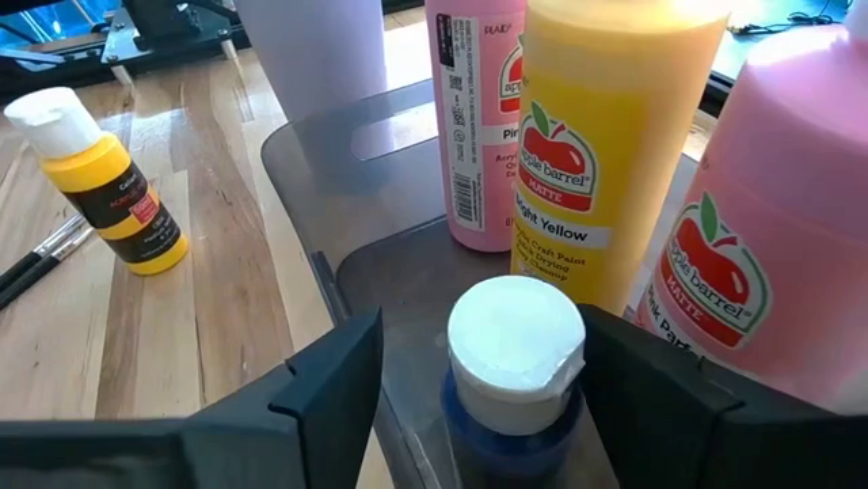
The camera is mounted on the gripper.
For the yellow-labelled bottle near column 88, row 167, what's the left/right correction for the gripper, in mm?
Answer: My estimate is 173 mm to the left.
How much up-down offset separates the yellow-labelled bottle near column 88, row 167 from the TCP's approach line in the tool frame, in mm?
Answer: Around 18 mm up, I think.
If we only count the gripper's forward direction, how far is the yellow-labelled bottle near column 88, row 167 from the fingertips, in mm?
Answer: Something like 102 mm.
